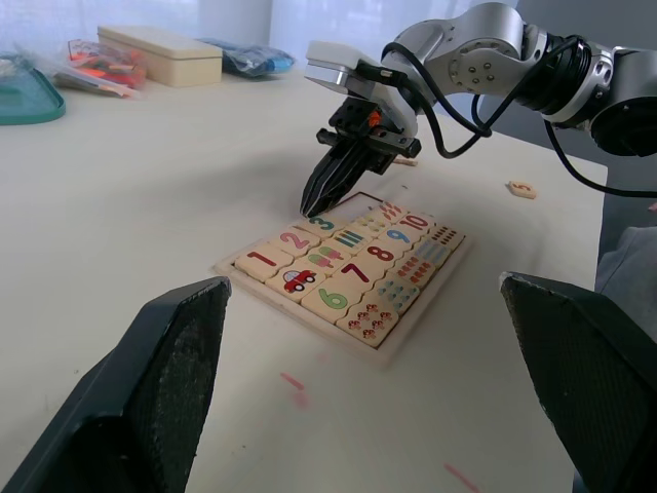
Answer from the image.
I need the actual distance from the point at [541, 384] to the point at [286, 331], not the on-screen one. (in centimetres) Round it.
17 cm
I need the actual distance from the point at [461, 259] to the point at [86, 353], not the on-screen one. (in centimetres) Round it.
27 cm
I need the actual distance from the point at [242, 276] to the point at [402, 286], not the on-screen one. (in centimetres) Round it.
11 cm
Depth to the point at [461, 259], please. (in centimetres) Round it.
34 cm
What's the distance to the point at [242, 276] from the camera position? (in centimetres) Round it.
27 cm
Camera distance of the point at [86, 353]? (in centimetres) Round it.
20 cm
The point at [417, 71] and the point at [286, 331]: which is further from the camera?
The point at [417, 71]
